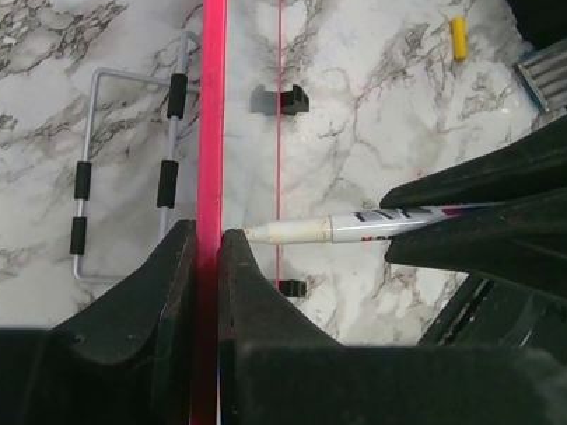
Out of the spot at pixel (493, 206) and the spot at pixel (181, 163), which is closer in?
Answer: the spot at pixel (493, 206)
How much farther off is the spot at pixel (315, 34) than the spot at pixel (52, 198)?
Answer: ~0.122 m
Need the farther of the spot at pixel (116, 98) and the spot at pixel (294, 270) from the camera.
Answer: the spot at pixel (294, 270)
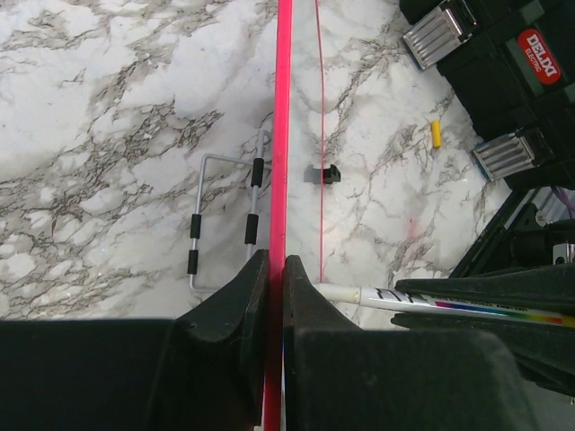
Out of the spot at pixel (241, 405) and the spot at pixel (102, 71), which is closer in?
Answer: the spot at pixel (241, 405)
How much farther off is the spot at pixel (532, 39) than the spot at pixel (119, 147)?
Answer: ~0.097 m
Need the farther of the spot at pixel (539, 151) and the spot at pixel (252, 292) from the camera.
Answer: the spot at pixel (539, 151)
